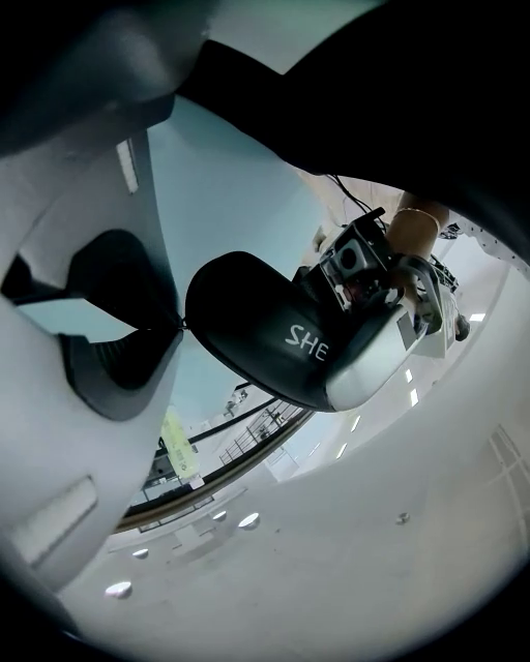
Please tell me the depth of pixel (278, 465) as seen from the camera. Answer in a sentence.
The estimated depth of pixel (278, 465) from the camera is 433 centimeters.
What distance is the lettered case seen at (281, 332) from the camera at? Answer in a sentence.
Judging by eye, the lettered case seen at (281, 332) is 10 centimeters from the camera.
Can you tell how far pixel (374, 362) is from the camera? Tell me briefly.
Along the camera's viewing axis, pixel (374, 362) is 9 centimeters out.
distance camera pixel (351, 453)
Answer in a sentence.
From where the picture was taken, pixel (351, 453) is about 233 centimeters away.
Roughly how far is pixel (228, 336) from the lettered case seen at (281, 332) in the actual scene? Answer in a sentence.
The direct distance between pixel (228, 336) and the lettered case seen at (281, 332) works out to 3 centimeters.
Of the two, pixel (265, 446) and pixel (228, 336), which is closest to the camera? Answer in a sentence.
Out of pixel (265, 446) and pixel (228, 336), closest to the camera is pixel (228, 336).
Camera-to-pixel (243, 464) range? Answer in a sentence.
Seen from the camera, pixel (243, 464) lies at a depth of 57 centimeters.
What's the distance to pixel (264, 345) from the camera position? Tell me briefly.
Along the camera's viewing axis, pixel (264, 345) is 9 centimeters out.
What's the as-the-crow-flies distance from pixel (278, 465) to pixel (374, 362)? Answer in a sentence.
The vector from pixel (278, 465) to pixel (374, 362) has a length of 624 centimeters.
